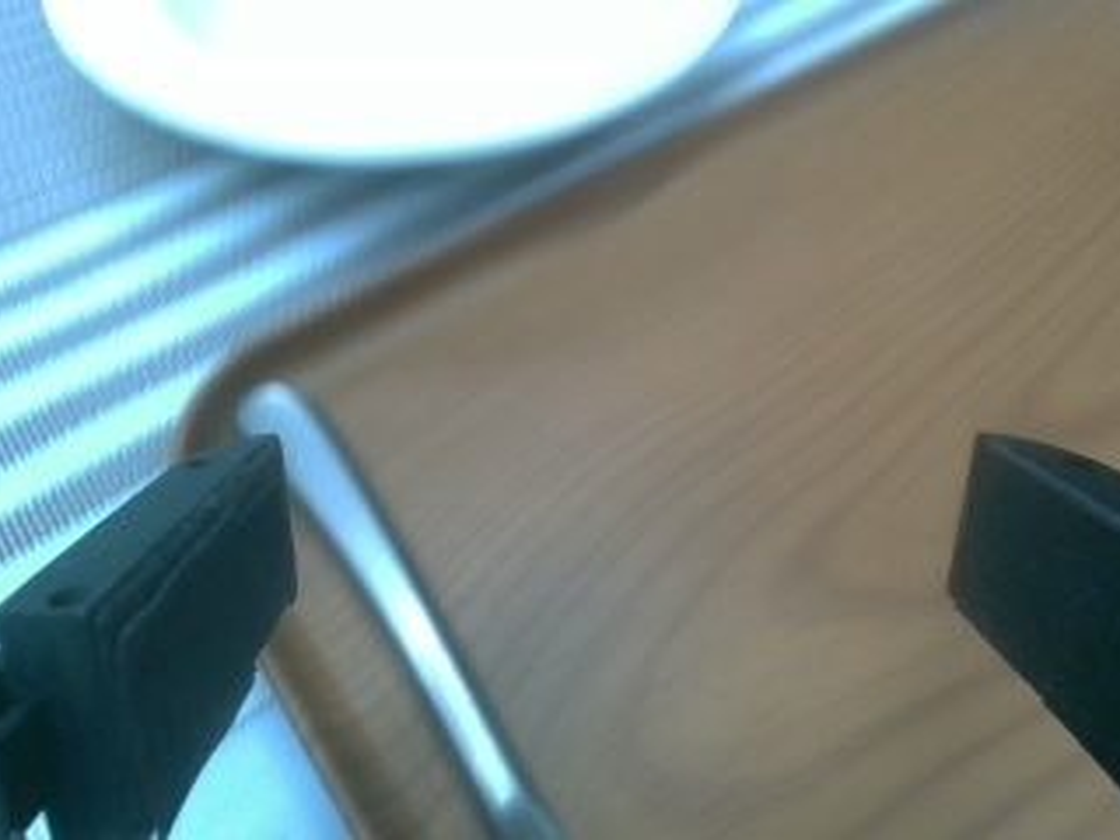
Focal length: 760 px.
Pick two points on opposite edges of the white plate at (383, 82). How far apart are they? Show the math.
True size ≈ 14.8 cm
Edges: (96, 82), (666, 82)
Size in pixels = 666 - 96 = 570 px
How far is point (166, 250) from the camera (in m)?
0.208
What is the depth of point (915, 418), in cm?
18.4
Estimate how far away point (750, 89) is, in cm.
25.2
